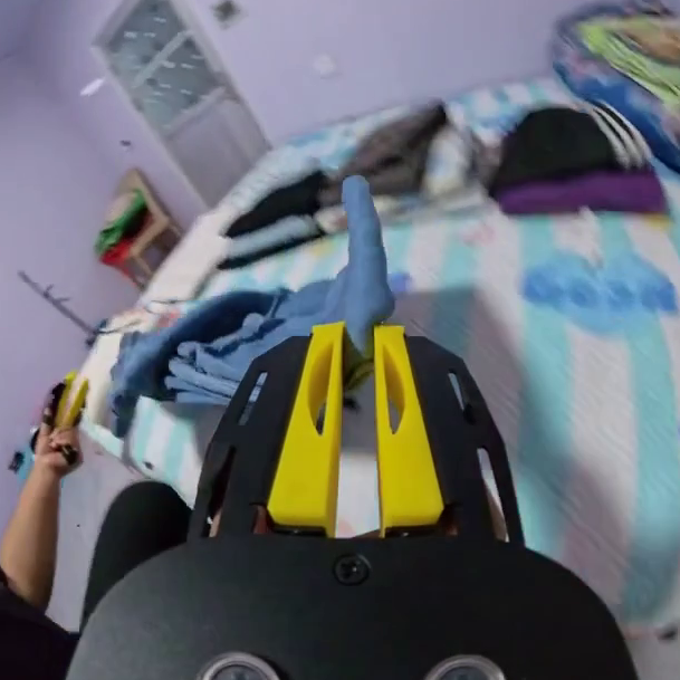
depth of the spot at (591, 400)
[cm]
around 27.2 centimetres
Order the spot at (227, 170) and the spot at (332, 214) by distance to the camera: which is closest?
the spot at (332, 214)
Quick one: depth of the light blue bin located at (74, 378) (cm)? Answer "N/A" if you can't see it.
N/A
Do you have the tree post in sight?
no
